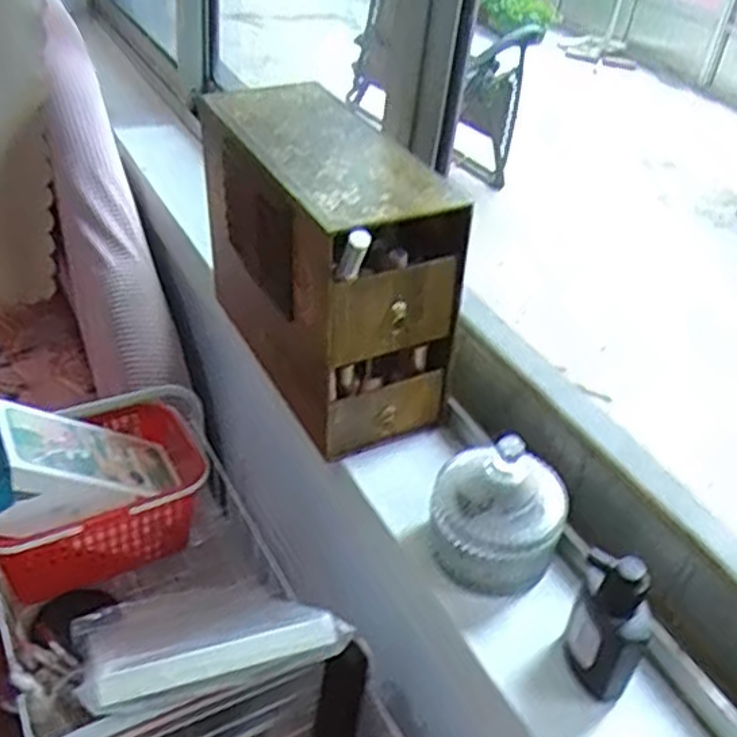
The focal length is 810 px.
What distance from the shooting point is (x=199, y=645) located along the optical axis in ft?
1.860

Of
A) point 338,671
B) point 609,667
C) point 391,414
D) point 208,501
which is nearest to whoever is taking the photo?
point 609,667

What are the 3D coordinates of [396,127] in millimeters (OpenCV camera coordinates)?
(28, -236, 792)

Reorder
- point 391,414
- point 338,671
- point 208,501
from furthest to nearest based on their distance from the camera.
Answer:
point 208,501 → point 391,414 → point 338,671

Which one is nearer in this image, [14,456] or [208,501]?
[14,456]

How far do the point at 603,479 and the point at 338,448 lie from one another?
22.8 centimetres

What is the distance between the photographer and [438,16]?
712mm

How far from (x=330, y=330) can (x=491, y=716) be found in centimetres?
35.7

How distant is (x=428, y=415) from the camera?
2.494 ft

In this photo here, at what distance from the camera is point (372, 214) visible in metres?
0.607

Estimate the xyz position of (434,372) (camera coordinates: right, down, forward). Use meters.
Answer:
(0.060, 0.004, 0.737)

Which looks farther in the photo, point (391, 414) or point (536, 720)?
point (391, 414)

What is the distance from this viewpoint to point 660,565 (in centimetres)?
60.8

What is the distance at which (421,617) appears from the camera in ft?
2.322

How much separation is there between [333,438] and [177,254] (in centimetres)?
33.9

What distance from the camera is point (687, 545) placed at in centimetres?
59.3

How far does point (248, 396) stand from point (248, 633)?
1.089ft

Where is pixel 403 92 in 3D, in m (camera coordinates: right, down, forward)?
(0.034, -0.268, 0.784)

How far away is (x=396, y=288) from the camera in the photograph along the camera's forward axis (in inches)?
25.46

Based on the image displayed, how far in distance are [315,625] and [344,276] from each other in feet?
0.848

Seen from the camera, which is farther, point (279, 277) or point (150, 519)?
point (150, 519)

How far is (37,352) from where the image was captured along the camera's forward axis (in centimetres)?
139.6

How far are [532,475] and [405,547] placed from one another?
12.9cm
